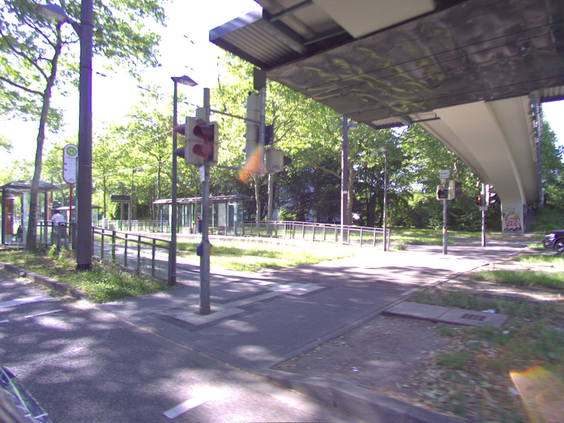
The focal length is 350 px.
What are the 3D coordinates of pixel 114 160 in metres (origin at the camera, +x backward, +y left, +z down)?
(-35.94, 16.88, -5.03)

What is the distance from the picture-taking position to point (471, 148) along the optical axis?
776 inches

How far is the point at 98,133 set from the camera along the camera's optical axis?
36.5 m

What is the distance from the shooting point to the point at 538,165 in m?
23.4

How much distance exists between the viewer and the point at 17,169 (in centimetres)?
5271

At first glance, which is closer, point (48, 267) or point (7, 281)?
point (7, 281)

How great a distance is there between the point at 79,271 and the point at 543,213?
4117 centimetres

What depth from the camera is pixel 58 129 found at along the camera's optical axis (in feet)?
80.6

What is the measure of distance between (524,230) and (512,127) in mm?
20080

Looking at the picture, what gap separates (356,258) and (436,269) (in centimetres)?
321

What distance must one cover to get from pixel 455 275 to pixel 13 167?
6172cm

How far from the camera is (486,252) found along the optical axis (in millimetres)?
16100

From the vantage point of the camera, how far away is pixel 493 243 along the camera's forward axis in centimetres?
2266

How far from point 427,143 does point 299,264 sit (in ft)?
65.7

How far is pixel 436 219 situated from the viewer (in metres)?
36.8

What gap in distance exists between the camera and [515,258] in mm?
13046

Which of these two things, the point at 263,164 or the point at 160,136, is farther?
the point at 160,136

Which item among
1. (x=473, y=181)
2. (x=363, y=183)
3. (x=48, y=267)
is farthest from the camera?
(x=363, y=183)

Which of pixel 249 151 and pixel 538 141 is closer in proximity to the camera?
pixel 249 151

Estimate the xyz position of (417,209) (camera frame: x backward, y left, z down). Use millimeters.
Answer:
(-50168, -19568, -215)

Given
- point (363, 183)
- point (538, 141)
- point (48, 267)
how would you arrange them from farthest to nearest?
point (363, 183)
point (538, 141)
point (48, 267)

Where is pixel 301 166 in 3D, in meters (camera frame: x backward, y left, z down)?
(-36.44, -2.03, -4.56)

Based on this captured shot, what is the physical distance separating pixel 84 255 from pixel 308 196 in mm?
39262
